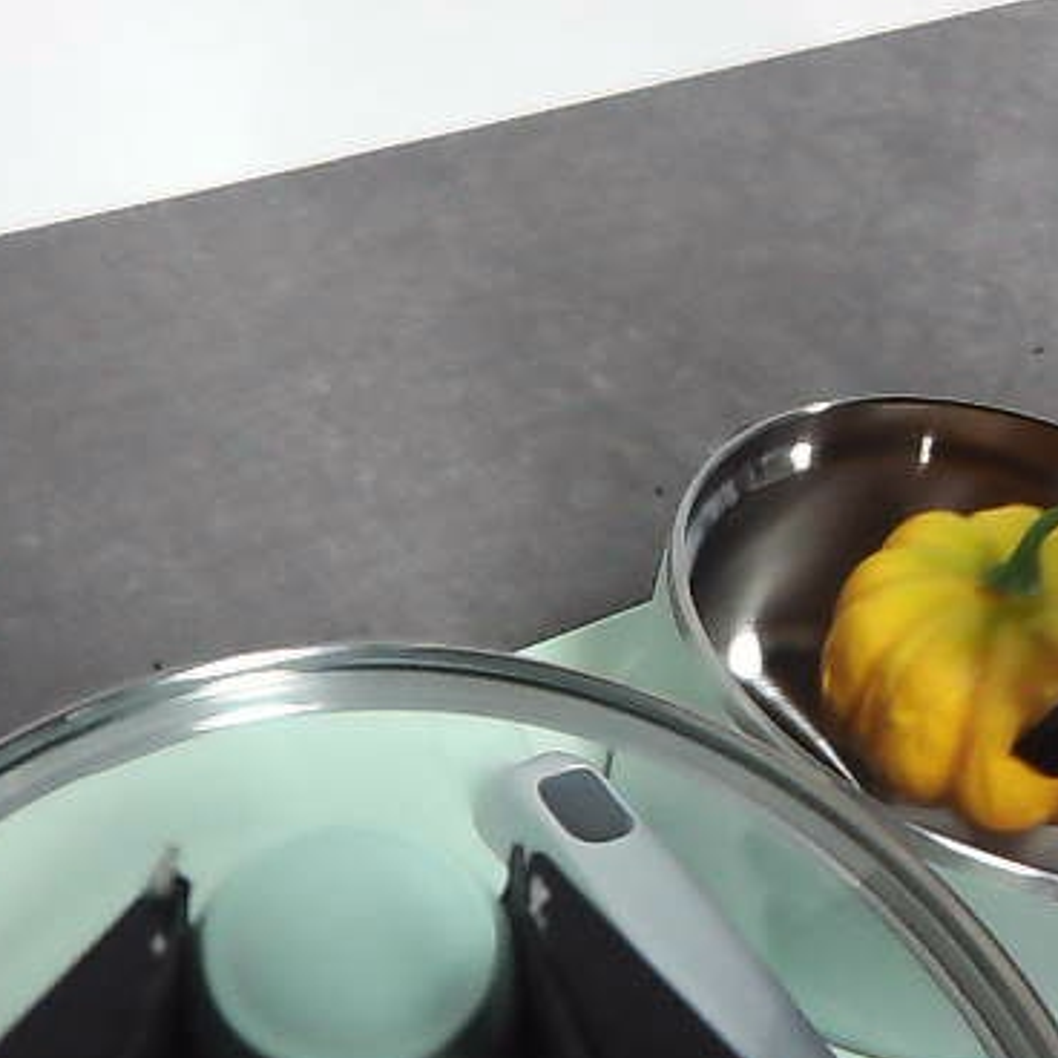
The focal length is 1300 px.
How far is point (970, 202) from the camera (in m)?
0.705
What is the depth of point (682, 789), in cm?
17.8
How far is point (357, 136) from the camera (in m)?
0.703
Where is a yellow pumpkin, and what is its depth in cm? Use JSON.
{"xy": [978, 616], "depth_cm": 29.0}
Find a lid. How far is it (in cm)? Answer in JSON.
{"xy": [231, 769], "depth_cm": 17.9}
